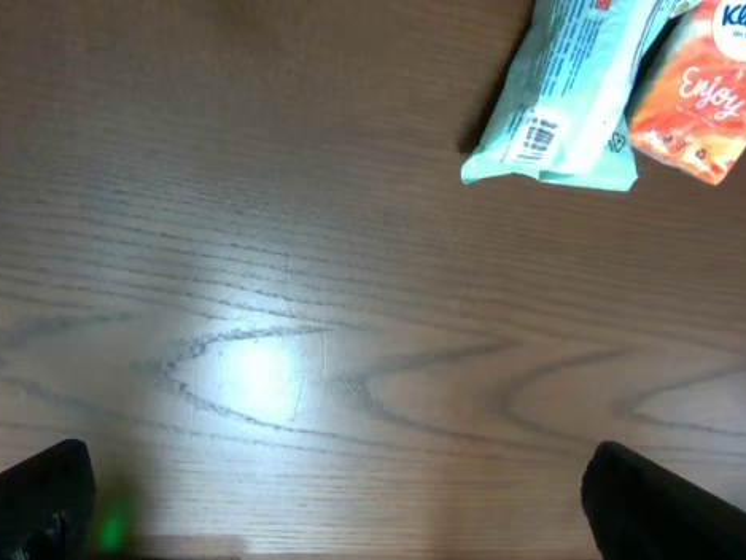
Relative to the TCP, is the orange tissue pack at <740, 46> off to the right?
Yes.

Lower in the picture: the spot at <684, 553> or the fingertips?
The spot at <684, 553>.

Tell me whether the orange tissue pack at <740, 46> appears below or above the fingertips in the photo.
Above.

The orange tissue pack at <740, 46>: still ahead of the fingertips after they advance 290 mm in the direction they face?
No.

